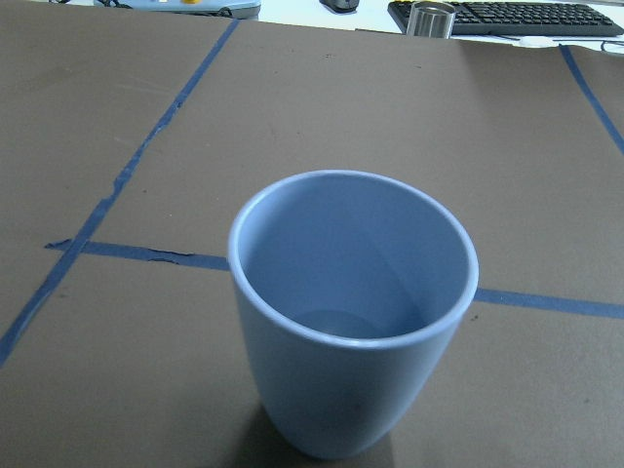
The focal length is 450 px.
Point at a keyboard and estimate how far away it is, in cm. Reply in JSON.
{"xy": [501, 19], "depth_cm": 85.9}
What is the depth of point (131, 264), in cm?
27.4
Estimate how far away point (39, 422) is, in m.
0.203
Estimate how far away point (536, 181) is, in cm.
35.8
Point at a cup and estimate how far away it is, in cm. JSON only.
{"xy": [354, 268], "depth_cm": 19.9}
